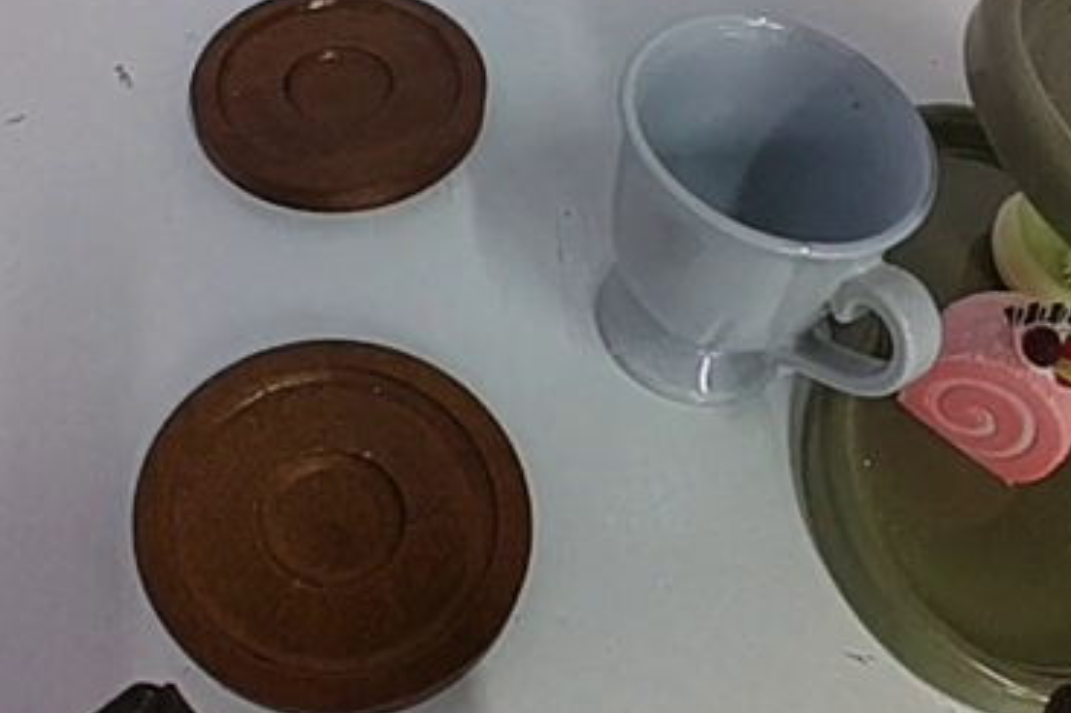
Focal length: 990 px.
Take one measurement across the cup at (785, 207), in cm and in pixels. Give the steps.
Real size ≈ 8.2 cm
Endpoints: (616, 211), (930, 205)
Apparent size = √((930 - 616)² + (211 - 205)²) = 314 px
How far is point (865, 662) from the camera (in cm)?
26.4
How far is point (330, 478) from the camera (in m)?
0.261
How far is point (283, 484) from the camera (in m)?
0.257
